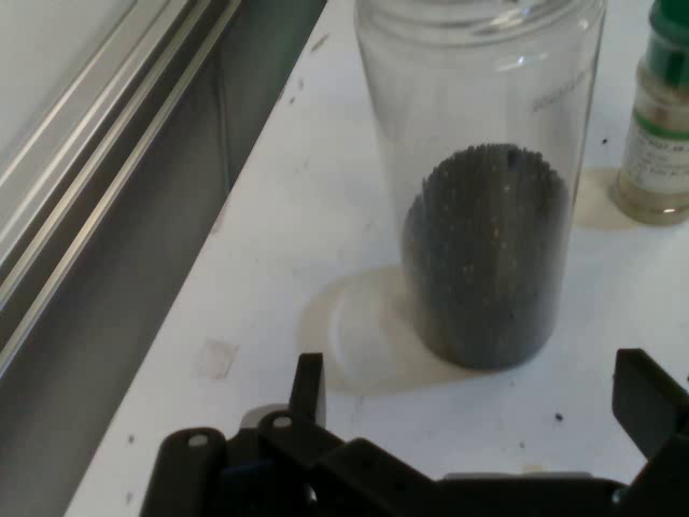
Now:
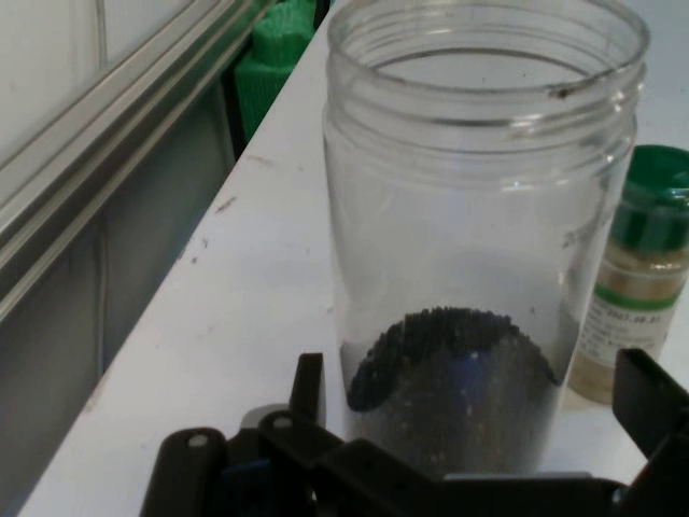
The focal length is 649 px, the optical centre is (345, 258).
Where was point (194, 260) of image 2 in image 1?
[291, 100]
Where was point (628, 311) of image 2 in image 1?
[667, 141]
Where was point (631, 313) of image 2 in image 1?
[670, 143]
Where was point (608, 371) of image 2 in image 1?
[650, 194]
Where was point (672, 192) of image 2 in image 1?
out of view
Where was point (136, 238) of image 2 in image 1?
[248, 70]
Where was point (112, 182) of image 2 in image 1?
[220, 21]
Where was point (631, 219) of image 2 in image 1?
[670, 57]
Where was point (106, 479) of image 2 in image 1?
[232, 280]
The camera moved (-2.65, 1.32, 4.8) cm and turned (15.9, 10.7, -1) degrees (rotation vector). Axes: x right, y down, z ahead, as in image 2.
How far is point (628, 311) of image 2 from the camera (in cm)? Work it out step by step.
Same point in image 1: (667, 141)
Lens distortion: small
With the camera's turn undone = (667, 141) rotated by (-15.9, -10.7, 1) degrees = (525, 329)
Parallax in x = 525 − 628 = -103 px
Pixels from centre = 525 − 345 = 180 px
Depth = (focal length × move right − pixels from centre × move ahead) / parallax = (649 × (-2.65) − 180 × 4.8) / (-103) = (-1719.85 − 864) / (-103) = -2583.85 / (-103) = 25.1 cm
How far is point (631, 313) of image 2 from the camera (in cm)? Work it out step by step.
Same point in image 1: (670, 143)
Lens distortion: small
With the camera's turn undone = (670, 143) rotated by (-15.9, -10.7, 1) degrees = (528, 331)
Parallax in x = 528 − 631 = -103 px
Pixels from centre = 528 − 345 = 183 px
Depth = (focal length × move right − pixels from centre × move ahead) / parallax = (649 × (-2.65) − 183 × 4.8) / (-103) = (-1719.85 − 878.4) / (-103) = -2598.25 / (-103) = 25.2 cm
